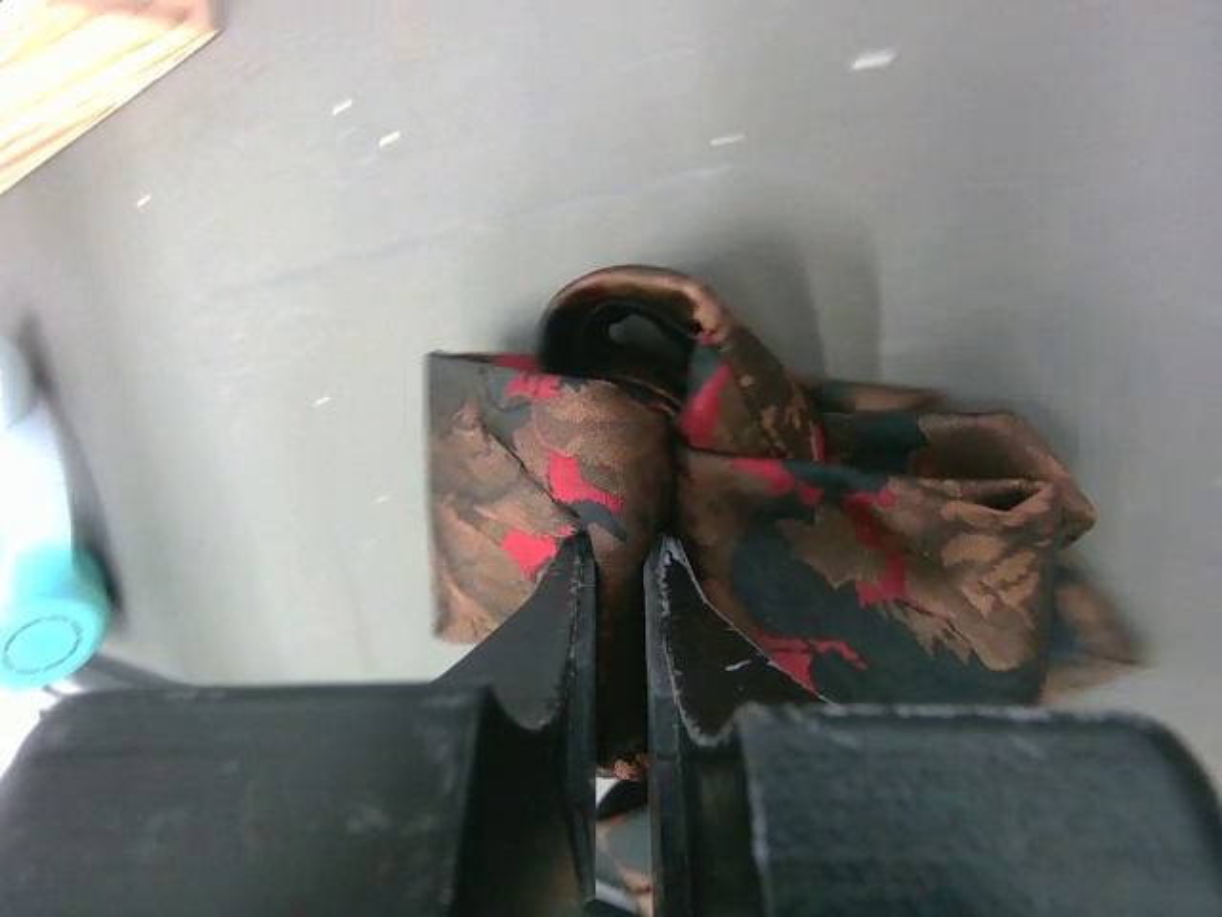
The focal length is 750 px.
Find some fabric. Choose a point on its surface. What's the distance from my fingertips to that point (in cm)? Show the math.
Where the fingertips would meet: pixel (625, 556), depth ~ 14.9 cm
Fabric: pixel (875, 530), depth ~ 12.2 cm
Ahead = object depth - fingertip depth = 12.2 - 14.9 = -2.7 cm
Right of the fingertips ~ 4.1 cm
Down from the fingertips ~ -0.8 cm
Distance = sqrt(ahead**2 + right**2 + down**2) = sqrt((-2.7)**2 + 4.1**2 + (-0.8)**2) = 5.0 cm
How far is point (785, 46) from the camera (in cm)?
13.6
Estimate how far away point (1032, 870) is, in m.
0.029
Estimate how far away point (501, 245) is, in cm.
18.8
